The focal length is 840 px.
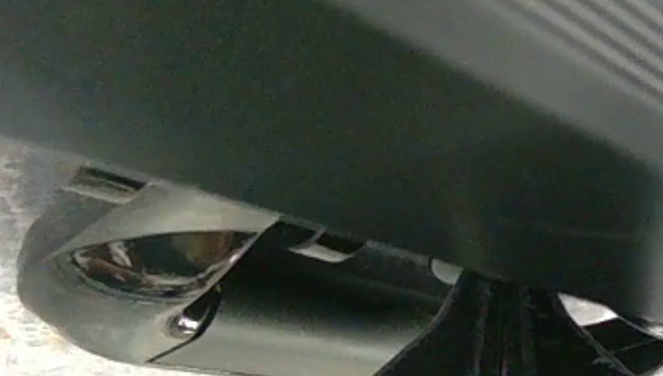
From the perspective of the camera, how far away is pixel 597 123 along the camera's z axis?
0.06 metres

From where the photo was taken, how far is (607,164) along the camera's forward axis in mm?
66

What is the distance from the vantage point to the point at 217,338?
133 millimetres

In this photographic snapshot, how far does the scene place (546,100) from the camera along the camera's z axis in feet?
0.19

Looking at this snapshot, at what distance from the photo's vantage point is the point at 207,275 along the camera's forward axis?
12.5 centimetres

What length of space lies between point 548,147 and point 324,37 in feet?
0.07

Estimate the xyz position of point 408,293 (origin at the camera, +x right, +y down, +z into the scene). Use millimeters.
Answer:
(14, 19, 153)

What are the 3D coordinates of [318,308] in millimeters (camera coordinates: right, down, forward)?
(-1, 20, 142)

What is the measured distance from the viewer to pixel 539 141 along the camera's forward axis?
62 millimetres

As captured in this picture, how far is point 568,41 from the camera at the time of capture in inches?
2.21

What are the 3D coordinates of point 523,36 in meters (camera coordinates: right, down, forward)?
(0.013, -0.010, 0.055)

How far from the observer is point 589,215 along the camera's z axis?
7.1 cm

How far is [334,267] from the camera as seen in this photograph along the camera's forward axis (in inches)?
5.69
